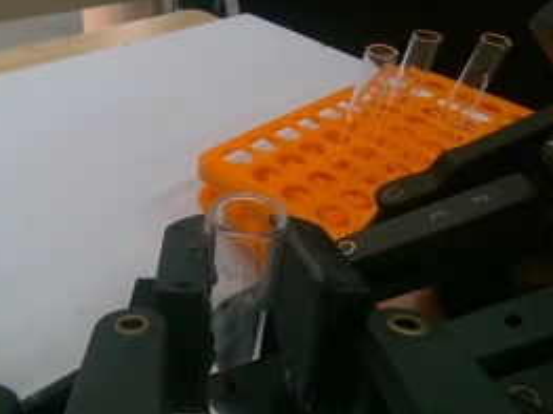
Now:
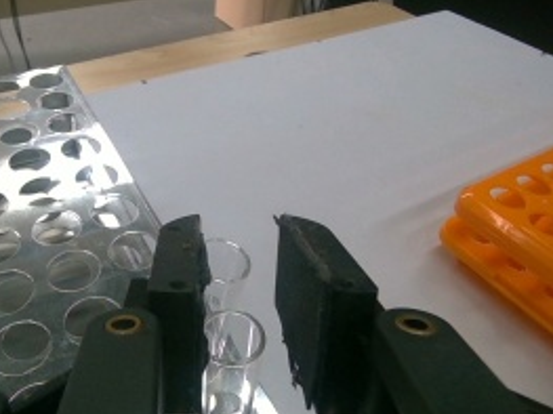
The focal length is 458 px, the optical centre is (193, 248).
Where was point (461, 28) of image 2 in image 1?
[256, 27]
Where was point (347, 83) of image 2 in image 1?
[146, 79]
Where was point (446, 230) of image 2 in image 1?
[201, 195]
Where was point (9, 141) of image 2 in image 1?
out of view
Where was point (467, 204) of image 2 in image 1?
[203, 167]
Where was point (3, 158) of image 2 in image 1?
out of view
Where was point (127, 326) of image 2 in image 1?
on the gripper
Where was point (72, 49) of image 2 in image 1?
out of view
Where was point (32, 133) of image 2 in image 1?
out of view
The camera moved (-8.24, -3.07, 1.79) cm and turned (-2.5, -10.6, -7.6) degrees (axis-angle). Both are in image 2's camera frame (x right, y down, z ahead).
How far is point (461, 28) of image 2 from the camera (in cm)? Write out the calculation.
In image 1: (256, 27)
Lens distortion: small
Without the rotation = (256, 27) rotated by (2.5, 10.6, 7.6) degrees = (381, 7)
Disparity in x = 381 - 461 = -80 px
Pixels from centre = 381 - 193 = 188 px
Depth = (focal length · move right - pixels from centre · move ahead) / disparity = (458 · (-8.24) - 188 · 1.79) / (-80) = (-3773.92 - 336.52) / (-80) = -4110.44 / (-80) = 51.4 cm
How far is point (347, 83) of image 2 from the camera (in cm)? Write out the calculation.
In image 1: (146, 79)
Lens distortion: small
Without the rotation = (146, 79) rotated by (2.5, 10.6, 7.6) degrees = (255, 56)
Disparity in x = 255 - 347 = -92 px
Pixels from centre = 255 - 193 = 62 px
Depth = (focal length · move right - pixels from centre · move ahead) / disparity = (458 · (-8.24) - 62 · 1.79) / (-92) = (-3773.92 - 110.98) / (-92) = -3884.9 / (-92) = 42.2 cm
